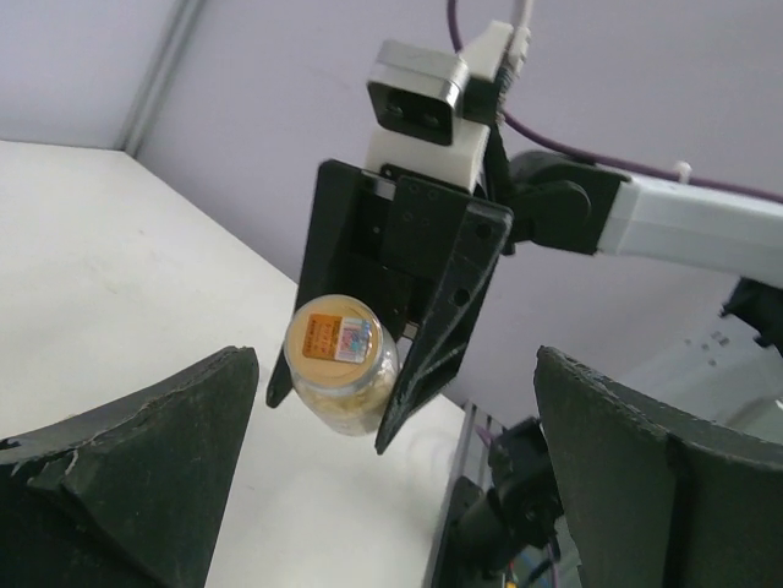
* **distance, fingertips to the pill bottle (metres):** 0.045
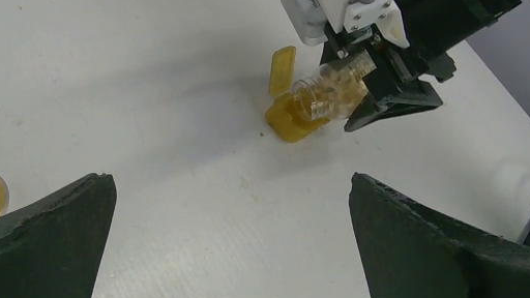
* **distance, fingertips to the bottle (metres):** 0.204
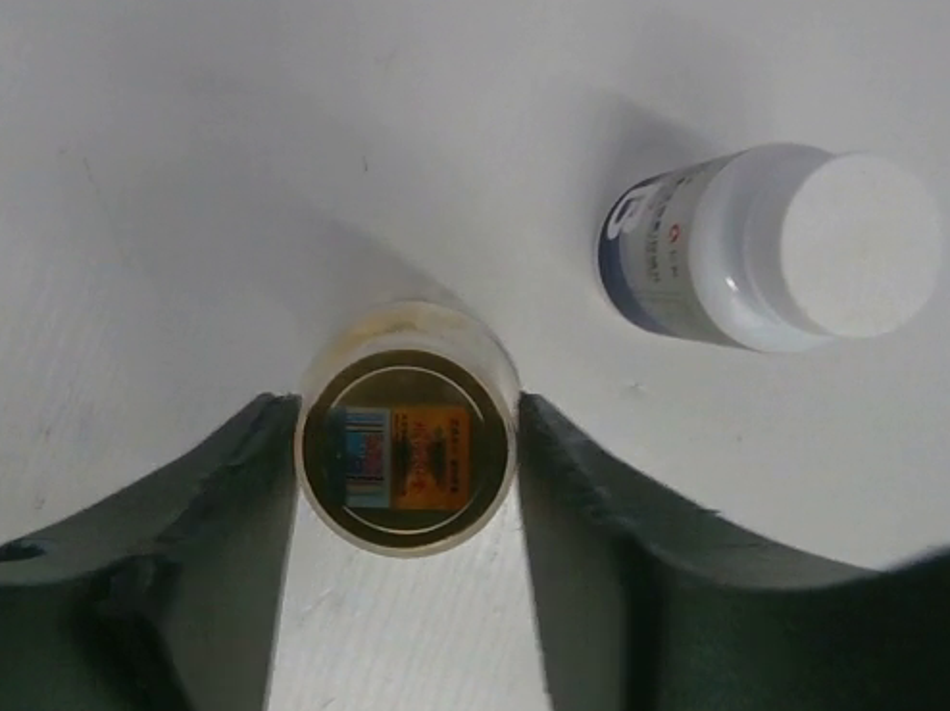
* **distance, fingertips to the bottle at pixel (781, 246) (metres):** 0.082
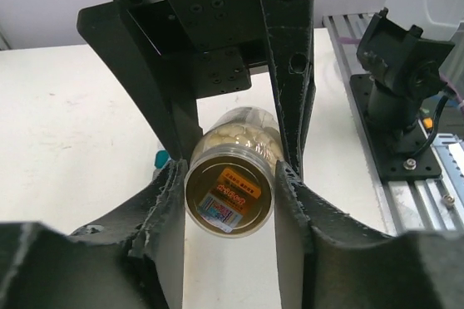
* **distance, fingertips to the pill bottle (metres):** 0.013
